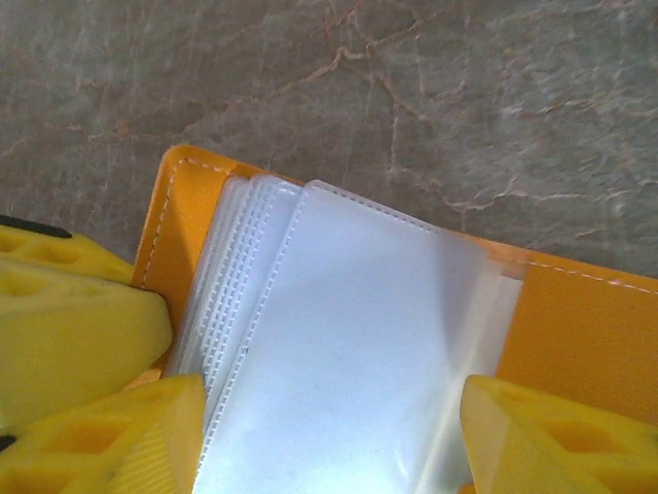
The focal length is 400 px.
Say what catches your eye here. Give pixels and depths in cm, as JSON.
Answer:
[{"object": "sleeves", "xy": [350, 340], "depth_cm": 9.6}]

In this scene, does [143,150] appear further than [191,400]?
Yes

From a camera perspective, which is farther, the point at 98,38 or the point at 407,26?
the point at 98,38

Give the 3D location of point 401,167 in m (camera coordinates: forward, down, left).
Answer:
(0.132, -0.025, -0.022)

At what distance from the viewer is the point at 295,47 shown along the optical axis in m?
0.16

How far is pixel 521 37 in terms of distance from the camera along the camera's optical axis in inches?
4.79

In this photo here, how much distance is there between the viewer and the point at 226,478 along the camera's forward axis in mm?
95

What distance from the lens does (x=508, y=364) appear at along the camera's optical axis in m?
0.10

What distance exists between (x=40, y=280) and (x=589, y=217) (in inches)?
5.18

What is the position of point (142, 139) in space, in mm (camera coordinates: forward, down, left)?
(195, -51, 93)

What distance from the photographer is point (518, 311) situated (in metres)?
0.10

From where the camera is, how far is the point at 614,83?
108mm

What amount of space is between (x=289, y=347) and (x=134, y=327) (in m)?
0.03

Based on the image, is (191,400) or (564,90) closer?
(191,400)

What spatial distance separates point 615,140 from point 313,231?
84 millimetres

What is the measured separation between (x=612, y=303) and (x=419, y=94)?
83mm

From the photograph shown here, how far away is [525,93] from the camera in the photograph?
0.388 ft

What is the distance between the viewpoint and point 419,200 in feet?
0.42
